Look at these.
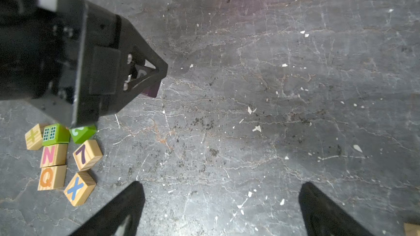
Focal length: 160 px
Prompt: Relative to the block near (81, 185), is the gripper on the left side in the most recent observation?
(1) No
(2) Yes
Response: (1)

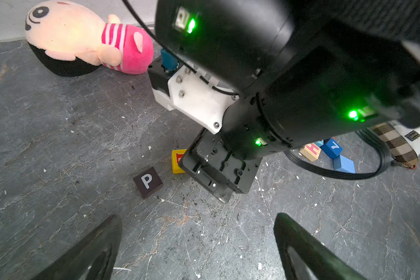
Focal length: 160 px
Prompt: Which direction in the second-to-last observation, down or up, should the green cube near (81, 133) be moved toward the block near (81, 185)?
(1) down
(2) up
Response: (1)

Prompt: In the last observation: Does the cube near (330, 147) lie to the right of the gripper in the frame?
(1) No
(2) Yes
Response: (2)

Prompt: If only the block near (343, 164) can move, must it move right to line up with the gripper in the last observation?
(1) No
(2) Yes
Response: (1)

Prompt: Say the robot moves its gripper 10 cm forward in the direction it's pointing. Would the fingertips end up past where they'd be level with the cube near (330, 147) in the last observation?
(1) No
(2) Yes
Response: (1)

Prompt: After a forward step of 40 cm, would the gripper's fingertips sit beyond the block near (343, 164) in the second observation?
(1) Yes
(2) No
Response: (1)

